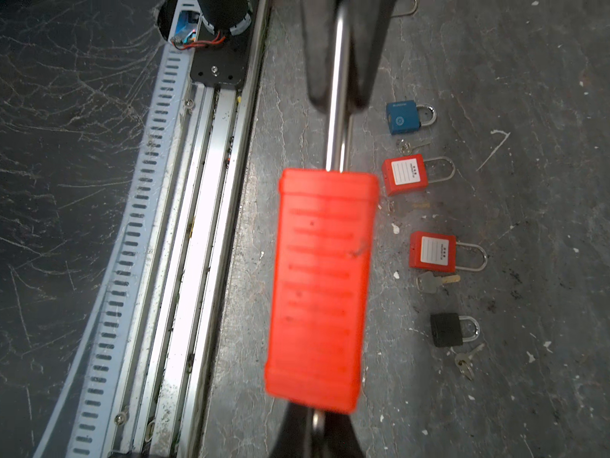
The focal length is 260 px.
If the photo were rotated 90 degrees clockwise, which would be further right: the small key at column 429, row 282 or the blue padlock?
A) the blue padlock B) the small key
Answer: A
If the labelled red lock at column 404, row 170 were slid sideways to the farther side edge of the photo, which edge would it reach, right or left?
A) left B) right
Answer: A
